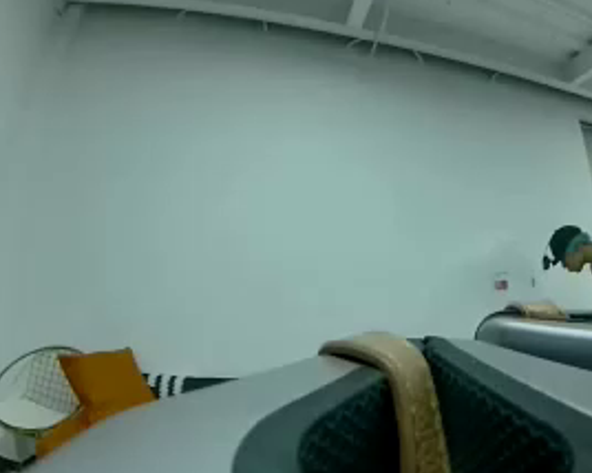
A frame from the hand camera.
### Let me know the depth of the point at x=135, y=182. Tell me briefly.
I'd estimate 6.1 feet.

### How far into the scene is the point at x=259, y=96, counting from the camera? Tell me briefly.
That's 6.3 feet.

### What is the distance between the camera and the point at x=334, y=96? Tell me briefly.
About 6.4 feet from the camera.

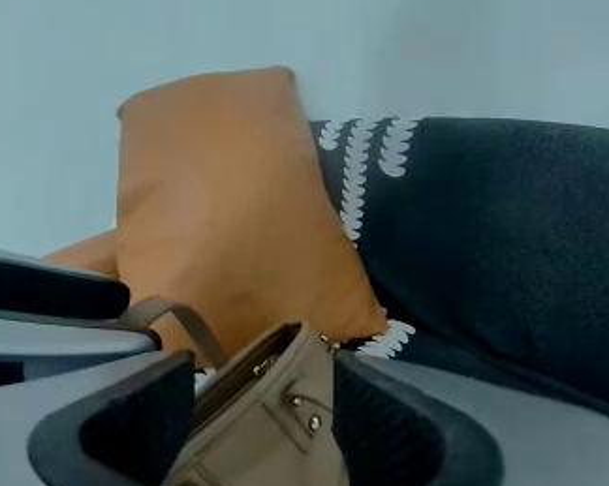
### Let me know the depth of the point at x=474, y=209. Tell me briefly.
I'd estimate 1.2 feet.

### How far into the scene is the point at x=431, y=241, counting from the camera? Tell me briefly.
That's 1.3 feet.

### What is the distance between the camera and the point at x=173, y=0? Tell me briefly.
About 2.4 feet from the camera.

